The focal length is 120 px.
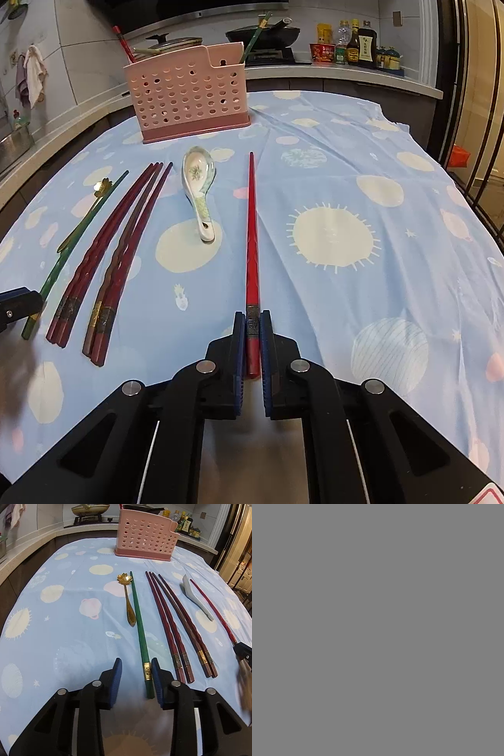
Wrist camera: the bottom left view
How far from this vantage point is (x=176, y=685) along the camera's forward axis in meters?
0.071

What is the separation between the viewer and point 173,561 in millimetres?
332

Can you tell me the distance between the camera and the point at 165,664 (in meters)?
0.131

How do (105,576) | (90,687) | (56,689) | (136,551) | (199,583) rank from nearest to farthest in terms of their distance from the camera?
(90,687) → (56,689) → (105,576) → (199,583) → (136,551)

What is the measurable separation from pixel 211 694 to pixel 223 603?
0.292 metres

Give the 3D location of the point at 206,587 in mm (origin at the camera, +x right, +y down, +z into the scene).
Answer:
(223, -123, 266)

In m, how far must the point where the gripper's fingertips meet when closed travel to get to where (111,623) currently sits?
0.059

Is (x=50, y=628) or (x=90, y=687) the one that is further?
(x=50, y=628)

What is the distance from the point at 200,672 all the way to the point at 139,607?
12.9 centimetres

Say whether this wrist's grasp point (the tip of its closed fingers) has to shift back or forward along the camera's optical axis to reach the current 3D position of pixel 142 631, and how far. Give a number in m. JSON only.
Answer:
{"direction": "forward", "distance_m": 0.023}

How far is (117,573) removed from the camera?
0.760 feet

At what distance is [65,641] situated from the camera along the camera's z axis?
0.135 m

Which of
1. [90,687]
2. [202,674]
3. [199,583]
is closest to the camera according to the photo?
[90,687]

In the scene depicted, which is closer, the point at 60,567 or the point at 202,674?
the point at 202,674

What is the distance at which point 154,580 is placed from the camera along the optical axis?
23.0 cm

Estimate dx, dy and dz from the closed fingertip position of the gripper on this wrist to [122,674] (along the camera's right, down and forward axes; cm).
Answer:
(-1.5, 1.2, -0.9)

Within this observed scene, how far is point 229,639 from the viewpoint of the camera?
166 mm

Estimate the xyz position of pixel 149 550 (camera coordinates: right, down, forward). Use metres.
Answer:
(0.063, -0.234, 0.292)

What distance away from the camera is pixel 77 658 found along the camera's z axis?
0.125 meters

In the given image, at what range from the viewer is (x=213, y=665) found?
12.8 centimetres

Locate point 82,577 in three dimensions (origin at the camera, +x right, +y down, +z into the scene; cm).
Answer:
(-9.0, -10.6, 21.5)

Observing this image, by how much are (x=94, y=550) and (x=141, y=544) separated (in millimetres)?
149

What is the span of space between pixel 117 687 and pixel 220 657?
0.538 ft

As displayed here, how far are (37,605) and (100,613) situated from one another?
0.396 feet

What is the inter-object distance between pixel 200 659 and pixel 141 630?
0.090 meters

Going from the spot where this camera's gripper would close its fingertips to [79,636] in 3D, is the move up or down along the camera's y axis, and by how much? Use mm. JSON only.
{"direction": "up", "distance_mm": 27}

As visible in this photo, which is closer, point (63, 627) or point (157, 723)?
point (157, 723)
